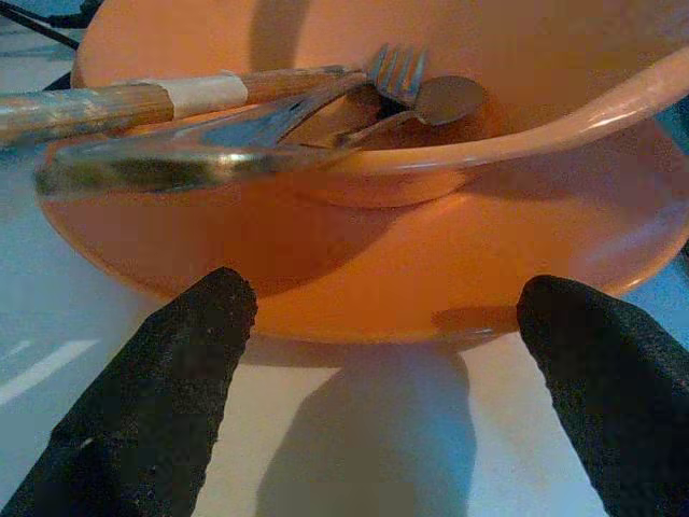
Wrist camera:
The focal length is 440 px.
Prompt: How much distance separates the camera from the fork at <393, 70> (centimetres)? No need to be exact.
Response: That's 19 centimetres.

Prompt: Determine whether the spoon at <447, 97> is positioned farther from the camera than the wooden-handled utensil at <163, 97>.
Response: yes

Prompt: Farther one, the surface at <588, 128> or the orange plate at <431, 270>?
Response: The orange plate at <431, 270> is the farther one.

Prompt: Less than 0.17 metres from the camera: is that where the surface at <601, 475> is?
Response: yes

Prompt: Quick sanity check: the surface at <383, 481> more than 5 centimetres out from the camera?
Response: yes

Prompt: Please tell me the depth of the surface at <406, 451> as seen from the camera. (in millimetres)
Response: Close to 104 millimetres.

